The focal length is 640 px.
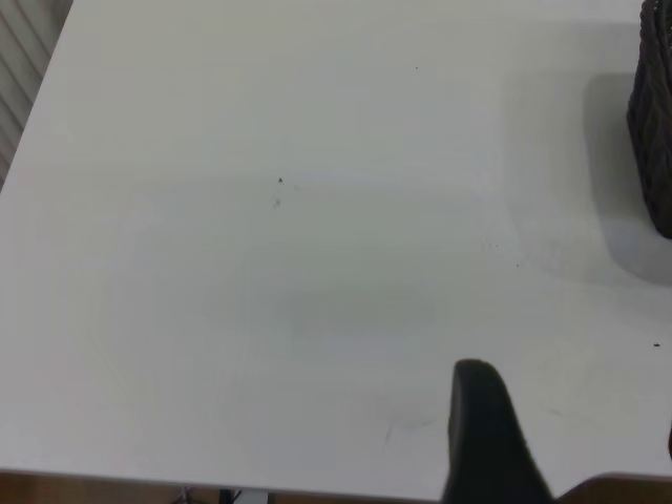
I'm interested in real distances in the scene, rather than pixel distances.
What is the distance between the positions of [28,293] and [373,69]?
1.076 feet

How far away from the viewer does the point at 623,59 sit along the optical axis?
1.856 feet

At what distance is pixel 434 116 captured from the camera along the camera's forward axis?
53.7 cm

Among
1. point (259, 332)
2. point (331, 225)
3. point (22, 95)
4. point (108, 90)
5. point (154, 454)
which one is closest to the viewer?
point (154, 454)

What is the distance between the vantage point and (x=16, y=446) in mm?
414

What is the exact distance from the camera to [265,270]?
1.543 feet

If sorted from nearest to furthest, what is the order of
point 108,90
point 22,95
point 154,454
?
point 154,454, point 108,90, point 22,95

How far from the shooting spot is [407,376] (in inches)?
17.10

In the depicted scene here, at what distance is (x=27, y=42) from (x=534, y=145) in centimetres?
55.2

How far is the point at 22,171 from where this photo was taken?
51.0 cm

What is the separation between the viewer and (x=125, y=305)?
1.503ft

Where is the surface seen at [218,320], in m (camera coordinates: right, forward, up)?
(-0.087, 0.453, -0.043)

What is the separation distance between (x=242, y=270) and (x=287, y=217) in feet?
0.180

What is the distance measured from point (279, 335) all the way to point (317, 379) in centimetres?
4.1

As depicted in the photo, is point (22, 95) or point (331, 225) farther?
point (22, 95)

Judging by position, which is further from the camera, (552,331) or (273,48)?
(273,48)

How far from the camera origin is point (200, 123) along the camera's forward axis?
1.746ft

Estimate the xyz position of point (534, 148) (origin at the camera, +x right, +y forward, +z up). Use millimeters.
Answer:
(155, 523, 90)

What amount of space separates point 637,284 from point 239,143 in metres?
0.321

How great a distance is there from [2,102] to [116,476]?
525 mm

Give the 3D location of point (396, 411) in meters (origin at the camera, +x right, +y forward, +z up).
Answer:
(0.035, 0.423, -0.100)

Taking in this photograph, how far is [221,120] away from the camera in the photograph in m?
0.533
